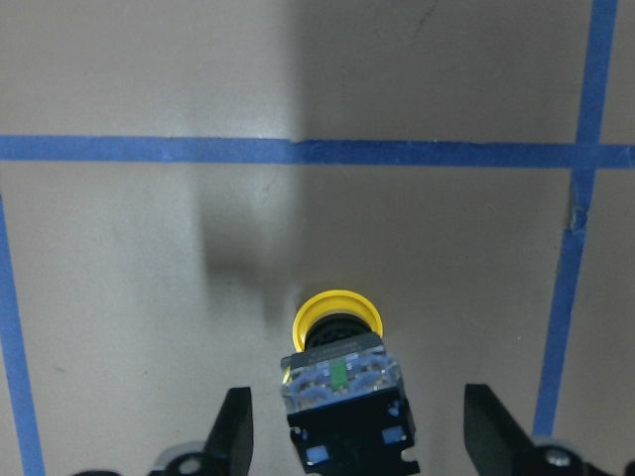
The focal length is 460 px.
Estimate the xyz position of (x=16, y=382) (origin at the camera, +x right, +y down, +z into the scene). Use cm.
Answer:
(-13.6, 6.4, 20.5)

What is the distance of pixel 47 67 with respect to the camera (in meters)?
0.174

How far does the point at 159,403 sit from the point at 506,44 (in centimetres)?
21.2

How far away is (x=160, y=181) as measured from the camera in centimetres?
18.6

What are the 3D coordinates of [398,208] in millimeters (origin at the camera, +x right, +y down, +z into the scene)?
(33, -13, 192)

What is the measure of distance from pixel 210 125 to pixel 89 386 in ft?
0.424

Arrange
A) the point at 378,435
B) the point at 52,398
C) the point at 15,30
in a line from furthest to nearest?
the point at 52,398 > the point at 15,30 > the point at 378,435

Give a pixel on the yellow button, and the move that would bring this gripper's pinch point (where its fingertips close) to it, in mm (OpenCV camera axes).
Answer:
(337, 377), offset (-7, -15, -19)

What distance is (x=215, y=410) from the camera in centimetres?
21.2

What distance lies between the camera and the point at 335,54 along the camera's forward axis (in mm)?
177

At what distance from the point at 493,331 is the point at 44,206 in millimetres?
199

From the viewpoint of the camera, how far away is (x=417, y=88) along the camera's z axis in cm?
18.1

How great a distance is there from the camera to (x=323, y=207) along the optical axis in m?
0.191

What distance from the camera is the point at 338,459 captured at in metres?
0.132

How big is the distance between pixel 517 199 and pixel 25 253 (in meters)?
0.207

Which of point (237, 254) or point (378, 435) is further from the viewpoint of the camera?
point (237, 254)

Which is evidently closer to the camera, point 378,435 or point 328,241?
point 378,435

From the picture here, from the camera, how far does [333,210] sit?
192mm
